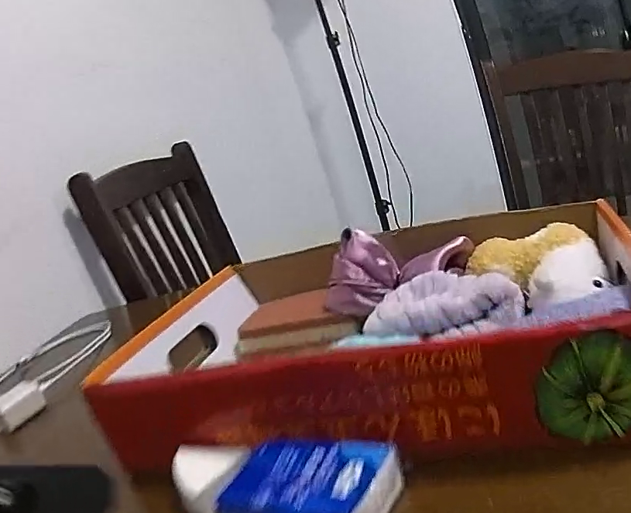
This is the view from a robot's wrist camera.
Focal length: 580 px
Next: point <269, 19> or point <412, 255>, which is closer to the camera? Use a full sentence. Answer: Depth-wise, of point <269, 19> and point <412, 255>, the nearer is point <412, 255>.
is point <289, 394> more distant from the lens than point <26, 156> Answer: nope
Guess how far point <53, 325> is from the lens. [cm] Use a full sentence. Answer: Point <53, 325> sits 87.9 cm from the camera.
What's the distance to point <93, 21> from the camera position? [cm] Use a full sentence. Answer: The camera is separated from point <93, 21> by 109.2 cm.
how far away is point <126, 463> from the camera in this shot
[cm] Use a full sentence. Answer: Along the camera's viewing axis, point <126, 463> is 33.3 cm out.
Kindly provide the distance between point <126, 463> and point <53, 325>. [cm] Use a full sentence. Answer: Taking depth into account, point <126, 463> and point <53, 325> are 62.9 cm apart.
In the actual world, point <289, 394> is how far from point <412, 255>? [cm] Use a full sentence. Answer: The segment joining point <289, 394> and point <412, 255> has a length of 22.5 cm.
